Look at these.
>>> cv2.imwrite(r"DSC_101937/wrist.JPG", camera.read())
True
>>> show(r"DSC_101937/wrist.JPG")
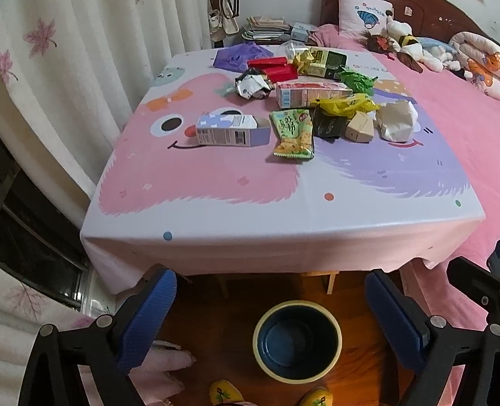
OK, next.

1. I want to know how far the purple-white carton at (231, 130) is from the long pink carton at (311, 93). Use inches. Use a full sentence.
As the crow flies, the purple-white carton at (231, 130) to the long pink carton at (311, 93) is 6.7 in.
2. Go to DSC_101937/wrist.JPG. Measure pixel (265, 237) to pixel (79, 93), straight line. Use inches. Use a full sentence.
distance from pixel (265, 237) to pixel (79, 93) is roughly 17.8 in
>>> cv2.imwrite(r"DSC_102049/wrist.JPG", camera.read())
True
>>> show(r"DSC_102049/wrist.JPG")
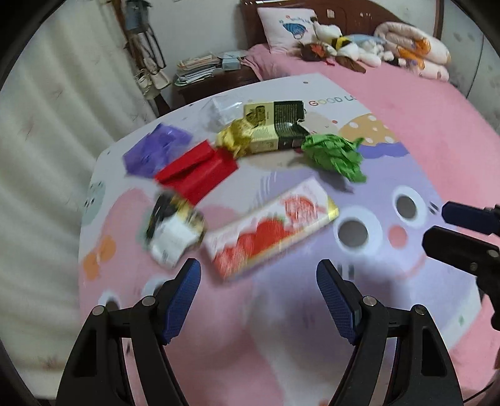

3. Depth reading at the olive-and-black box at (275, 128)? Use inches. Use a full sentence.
The olive-and-black box at (275, 128) sits 10.4 in from the camera.
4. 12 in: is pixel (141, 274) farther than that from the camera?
no
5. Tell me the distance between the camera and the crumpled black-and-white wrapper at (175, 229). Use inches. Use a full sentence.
From the look of it, the crumpled black-and-white wrapper at (175, 229) is 7.6 in from the camera.
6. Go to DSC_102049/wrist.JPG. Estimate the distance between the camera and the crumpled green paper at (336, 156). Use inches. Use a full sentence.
The image puts the crumpled green paper at (336, 156) at a depth of 8.9 in.
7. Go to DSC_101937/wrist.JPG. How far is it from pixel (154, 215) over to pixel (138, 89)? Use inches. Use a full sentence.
In the real scene, pixel (154, 215) and pixel (138, 89) are separated by 19.2 in, point to point.
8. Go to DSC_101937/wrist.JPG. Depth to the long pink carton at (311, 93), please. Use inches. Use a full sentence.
The camera depth at the long pink carton at (311, 93) is 15.3 in.
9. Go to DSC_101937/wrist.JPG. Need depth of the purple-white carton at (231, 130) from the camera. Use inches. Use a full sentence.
From the look of it, the purple-white carton at (231, 130) is 13.5 in from the camera.
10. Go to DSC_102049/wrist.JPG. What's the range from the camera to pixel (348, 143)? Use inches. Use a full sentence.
The camera is separated from pixel (348, 143) by 8.5 in.
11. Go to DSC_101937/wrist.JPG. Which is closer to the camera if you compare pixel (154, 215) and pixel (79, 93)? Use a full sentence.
In the comparison between pixel (154, 215) and pixel (79, 93), the closer to the camera is pixel (154, 215).
